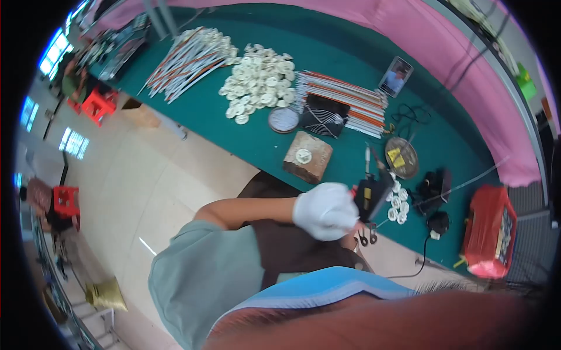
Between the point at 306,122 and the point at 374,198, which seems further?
the point at 306,122

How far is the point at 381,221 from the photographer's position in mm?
475

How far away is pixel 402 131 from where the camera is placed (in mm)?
543

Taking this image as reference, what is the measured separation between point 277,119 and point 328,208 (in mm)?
358

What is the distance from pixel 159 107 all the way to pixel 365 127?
2.480 ft

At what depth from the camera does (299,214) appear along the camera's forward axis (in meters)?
0.30

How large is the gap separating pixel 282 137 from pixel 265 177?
0.572ft

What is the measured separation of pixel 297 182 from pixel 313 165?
0.07 meters

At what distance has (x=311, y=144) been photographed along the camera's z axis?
18.42 inches

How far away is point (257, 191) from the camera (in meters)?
0.55

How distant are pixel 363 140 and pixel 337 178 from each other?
15.1cm

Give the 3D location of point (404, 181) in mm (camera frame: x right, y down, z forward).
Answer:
(374, 8, 506)

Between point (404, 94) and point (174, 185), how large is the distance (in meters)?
1.49

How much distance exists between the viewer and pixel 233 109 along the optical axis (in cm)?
50.6

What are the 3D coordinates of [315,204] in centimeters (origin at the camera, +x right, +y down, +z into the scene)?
(3.9, 3.8, 27.3)

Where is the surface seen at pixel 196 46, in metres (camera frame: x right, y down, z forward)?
(-0.394, -0.558, 0.518)

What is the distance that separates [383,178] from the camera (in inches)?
10.92

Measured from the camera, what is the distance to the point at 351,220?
0.814 feet

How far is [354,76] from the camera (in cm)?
70.5
